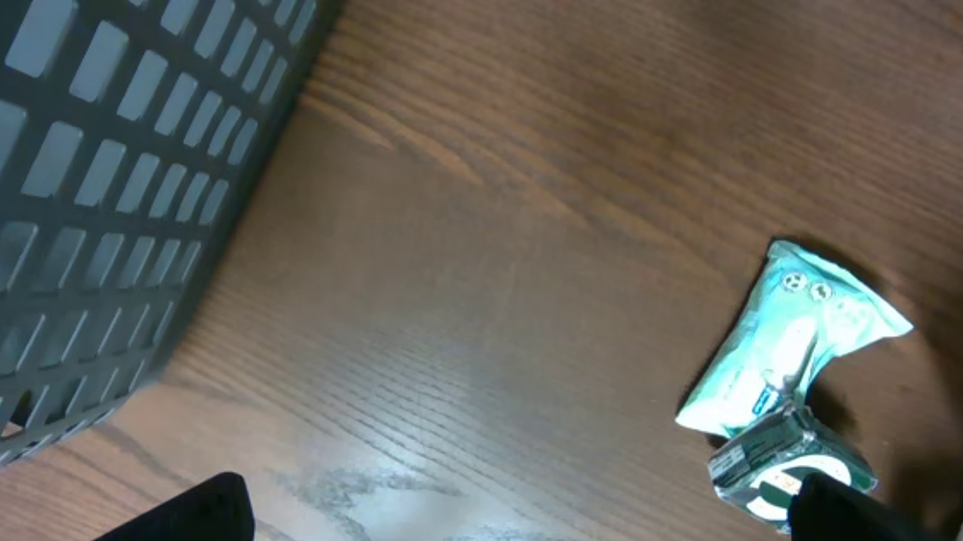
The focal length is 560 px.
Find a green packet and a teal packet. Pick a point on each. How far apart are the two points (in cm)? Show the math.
Green packet: at (788, 447), depth ≈ 28.8 cm
Teal packet: at (814, 316), depth ≈ 31.0 cm
Difference across the image ≈ 7.2 cm
Depth difference = 31.0 - 28.8 = 2.2 cm
Total distance = √(difference across the image² + depth difference²) = √(7.2² + 2.2²) = 7.5 cm
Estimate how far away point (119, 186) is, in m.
0.210
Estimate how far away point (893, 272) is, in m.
0.337
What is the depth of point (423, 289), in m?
0.341
